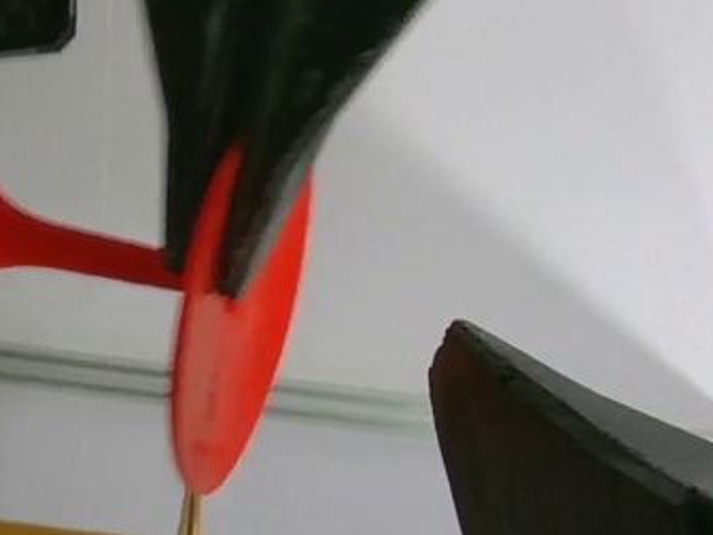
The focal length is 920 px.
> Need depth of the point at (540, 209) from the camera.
Somewhere near 79.9 cm.
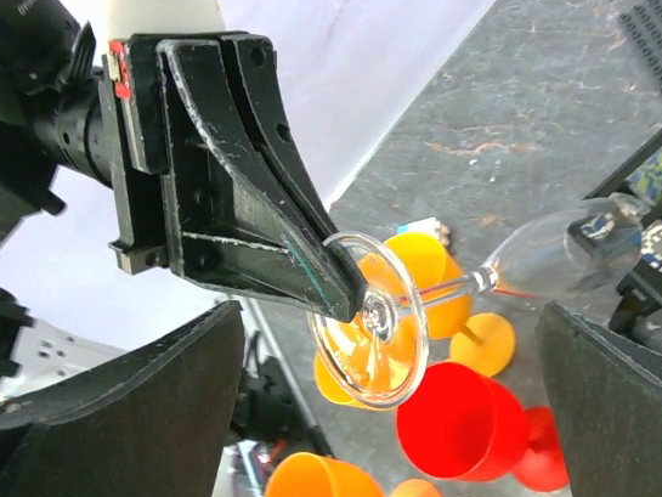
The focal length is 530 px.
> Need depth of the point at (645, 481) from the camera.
Somewhere near 7.9 cm.
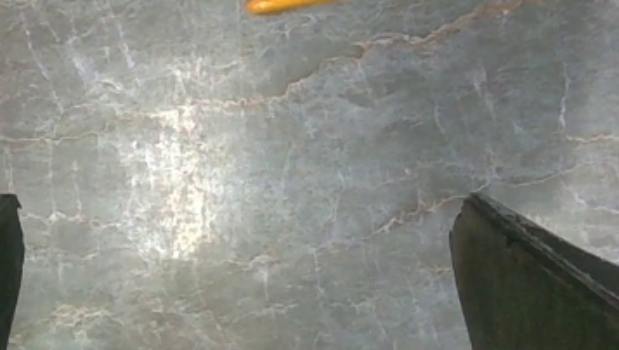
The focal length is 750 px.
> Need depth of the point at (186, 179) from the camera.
Somewhere near 28.1 cm.
